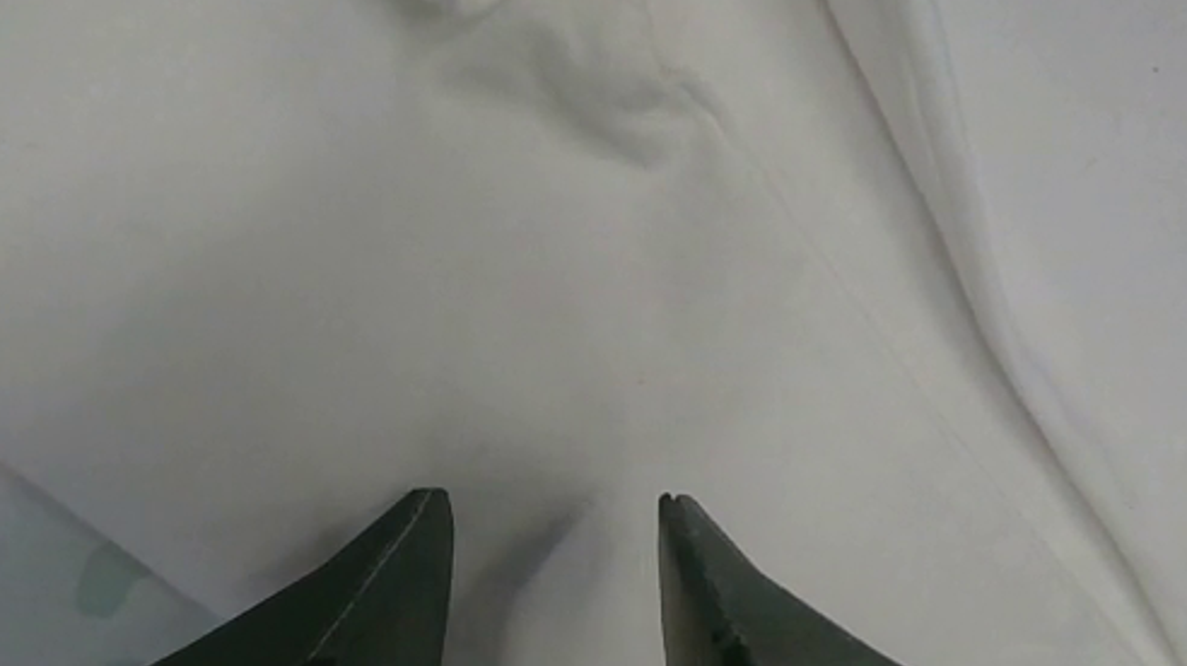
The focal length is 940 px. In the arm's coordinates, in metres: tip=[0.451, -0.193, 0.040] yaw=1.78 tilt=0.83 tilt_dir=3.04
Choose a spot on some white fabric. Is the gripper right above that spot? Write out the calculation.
White fabric: pixel (259, 244)
Where the gripper would land: (519, 485)
Error right in the image: about -0.042 m
Error up in the image: about 0.041 m
Image right, in the arm's axes = (cos(yaw), sin(yaw)) = (cos(1.78), sin(1.78)) = (-0.208, 0.978)
Image up, in the arm's axes = (-sin(yaw), cos(yaw)) = (-0.978, -0.208)
Move = error right * image right + error up * image up = -0.042 * (-0.208, 0.978) + 0.041 * (-0.978, -0.208) = (-0.031, -0.050) m
Target = tip + move = (0.451, -0.193) + (-0.031, -0.050) = (0.420, -0.243) m
Length of the move = sqrt((-0.031)^2 + (-0.050)^2) = 0.059 m
Lined up (within 0.02 m)? 0.059 >= 0.02, so no
